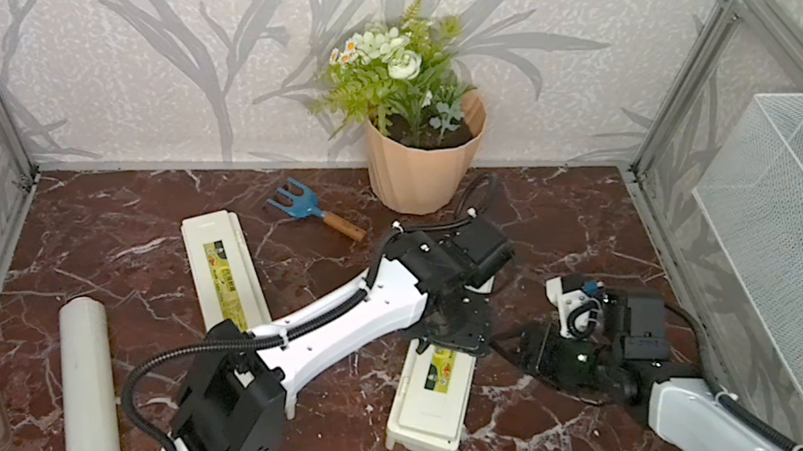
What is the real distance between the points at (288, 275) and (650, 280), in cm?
59.9
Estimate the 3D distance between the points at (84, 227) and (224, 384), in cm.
64.2
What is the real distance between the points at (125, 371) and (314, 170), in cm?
50.3
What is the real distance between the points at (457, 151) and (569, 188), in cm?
31.5
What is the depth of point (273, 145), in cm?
123.6
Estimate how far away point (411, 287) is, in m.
0.630
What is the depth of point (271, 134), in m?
1.218
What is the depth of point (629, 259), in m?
1.098
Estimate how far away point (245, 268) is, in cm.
98.0
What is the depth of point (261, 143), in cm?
123.3
